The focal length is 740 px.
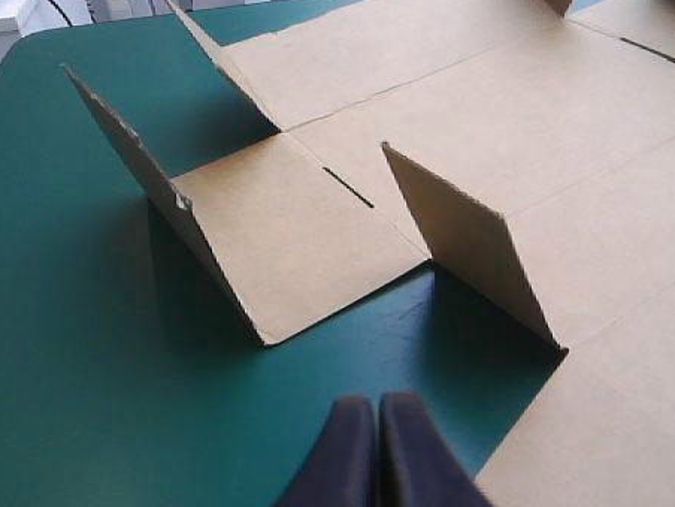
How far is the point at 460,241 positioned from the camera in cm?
35.0

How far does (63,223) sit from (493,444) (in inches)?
11.93

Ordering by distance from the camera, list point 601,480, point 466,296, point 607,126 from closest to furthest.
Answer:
point 601,480 → point 466,296 → point 607,126

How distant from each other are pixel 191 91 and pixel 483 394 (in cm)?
36.9

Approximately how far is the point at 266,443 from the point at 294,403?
24 millimetres

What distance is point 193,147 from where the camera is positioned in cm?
52.4

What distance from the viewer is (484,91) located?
54.0cm

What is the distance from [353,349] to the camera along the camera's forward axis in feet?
1.186

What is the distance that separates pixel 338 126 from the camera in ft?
1.721

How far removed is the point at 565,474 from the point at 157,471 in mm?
171

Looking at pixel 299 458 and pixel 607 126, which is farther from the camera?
pixel 607 126

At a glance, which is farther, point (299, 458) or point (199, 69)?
point (199, 69)

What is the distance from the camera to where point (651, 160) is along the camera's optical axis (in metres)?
0.451

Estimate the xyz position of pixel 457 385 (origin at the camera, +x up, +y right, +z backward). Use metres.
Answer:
(-0.060, 0.055, -0.337)

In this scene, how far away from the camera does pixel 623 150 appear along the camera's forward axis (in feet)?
1.524

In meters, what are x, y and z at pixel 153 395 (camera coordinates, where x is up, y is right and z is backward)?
(-0.067, -0.087, -0.355)

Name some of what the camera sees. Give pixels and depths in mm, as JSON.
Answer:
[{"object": "box", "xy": [672, 232], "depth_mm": 399}]

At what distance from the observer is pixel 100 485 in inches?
12.62
